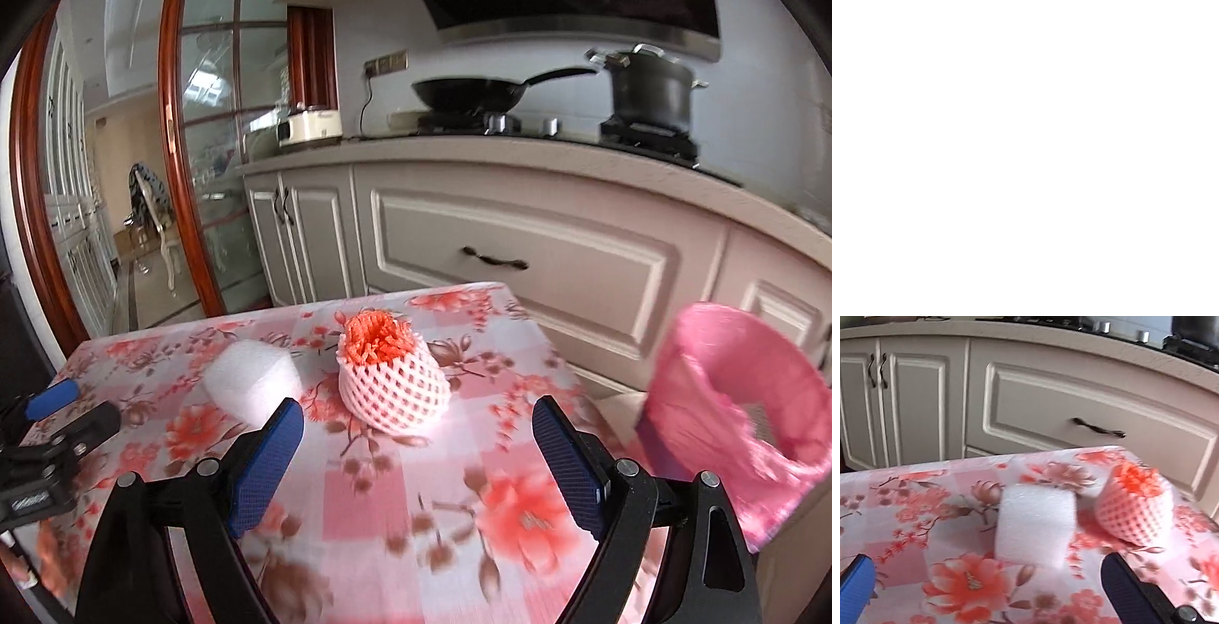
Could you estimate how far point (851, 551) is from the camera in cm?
21.5

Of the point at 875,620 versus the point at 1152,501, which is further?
the point at 1152,501

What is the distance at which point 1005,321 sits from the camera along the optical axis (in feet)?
2.106

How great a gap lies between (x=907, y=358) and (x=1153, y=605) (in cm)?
91.2

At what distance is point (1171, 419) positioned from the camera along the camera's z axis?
56.8cm

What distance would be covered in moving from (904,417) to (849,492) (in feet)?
2.206

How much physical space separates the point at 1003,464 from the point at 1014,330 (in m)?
0.375

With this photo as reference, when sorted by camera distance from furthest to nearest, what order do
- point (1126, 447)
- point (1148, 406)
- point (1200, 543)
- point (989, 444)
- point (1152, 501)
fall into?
point (989, 444) > point (1126, 447) > point (1148, 406) > point (1200, 543) > point (1152, 501)

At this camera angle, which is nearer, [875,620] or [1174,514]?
[875,620]

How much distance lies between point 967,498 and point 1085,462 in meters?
0.214

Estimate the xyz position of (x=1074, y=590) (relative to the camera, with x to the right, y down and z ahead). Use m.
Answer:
(0.044, 0.107, 0.229)

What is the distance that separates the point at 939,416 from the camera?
82.7 cm

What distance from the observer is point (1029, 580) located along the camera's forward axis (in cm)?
23.2

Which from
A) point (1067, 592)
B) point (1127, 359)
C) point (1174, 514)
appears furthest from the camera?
point (1127, 359)

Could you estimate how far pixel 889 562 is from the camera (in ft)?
0.713

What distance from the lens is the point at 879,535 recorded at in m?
0.243

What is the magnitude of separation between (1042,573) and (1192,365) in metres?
0.509

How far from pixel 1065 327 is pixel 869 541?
681 mm

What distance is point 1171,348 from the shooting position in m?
0.661

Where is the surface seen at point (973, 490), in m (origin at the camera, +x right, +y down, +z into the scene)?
(-0.070, 0.025, 0.338)

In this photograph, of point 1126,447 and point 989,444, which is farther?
point 989,444

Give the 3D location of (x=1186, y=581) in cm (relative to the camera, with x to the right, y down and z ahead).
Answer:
(17.7, 11.7, 24.9)

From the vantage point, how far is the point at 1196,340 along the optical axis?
2.066 ft
